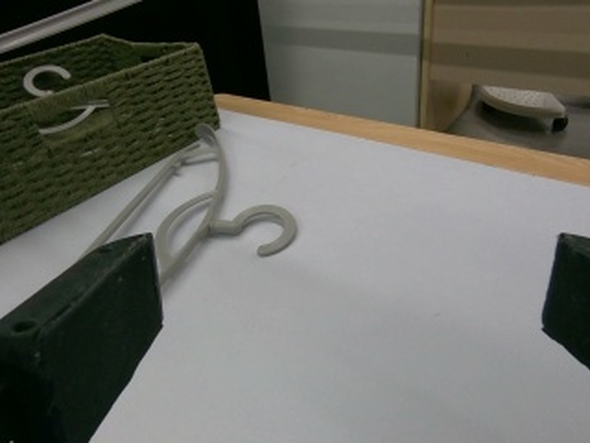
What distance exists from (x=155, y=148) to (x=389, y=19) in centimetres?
119.6

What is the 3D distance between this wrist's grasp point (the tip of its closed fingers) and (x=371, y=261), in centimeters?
23.0

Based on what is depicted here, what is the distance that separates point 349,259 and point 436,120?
1.477 metres

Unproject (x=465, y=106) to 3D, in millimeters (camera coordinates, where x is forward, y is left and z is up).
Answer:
(1898, -828, 559)

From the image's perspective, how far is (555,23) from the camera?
1.151 m

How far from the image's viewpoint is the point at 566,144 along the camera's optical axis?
5.070 feet

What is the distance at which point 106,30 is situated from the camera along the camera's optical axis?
3.920 ft

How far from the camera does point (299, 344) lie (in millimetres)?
279

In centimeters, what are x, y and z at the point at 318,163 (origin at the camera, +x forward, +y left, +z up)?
(47.8, -2.8, 6.9)

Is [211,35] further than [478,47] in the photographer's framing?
Yes

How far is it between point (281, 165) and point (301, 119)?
0.159 metres

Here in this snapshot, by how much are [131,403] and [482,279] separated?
262 millimetres

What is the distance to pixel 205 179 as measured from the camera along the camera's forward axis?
19.04 inches

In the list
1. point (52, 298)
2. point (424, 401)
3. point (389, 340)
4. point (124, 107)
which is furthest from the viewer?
point (124, 107)

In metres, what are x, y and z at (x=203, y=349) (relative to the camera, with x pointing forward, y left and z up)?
(0.287, 0.064, -0.091)

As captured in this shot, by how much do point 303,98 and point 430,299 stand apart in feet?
5.342

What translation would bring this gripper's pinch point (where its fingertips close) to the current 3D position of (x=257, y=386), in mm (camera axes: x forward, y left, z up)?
(146, 38, -99)

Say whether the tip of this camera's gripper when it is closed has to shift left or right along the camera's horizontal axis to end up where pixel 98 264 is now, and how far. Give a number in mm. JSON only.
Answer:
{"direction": "left", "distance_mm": 51}

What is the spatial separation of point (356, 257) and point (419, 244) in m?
0.056

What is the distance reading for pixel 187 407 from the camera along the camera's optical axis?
253 mm

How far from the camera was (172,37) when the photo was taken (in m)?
1.374

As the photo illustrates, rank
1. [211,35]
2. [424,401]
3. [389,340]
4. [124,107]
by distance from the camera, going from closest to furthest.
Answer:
[424,401]
[389,340]
[124,107]
[211,35]

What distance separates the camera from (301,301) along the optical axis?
1.016ft

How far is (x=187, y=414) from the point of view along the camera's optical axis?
250mm

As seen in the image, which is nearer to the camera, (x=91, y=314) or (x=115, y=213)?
(x=91, y=314)

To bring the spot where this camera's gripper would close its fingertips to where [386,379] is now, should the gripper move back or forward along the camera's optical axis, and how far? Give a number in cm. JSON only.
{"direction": "forward", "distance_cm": 13.6}

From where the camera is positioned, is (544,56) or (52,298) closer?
(52,298)
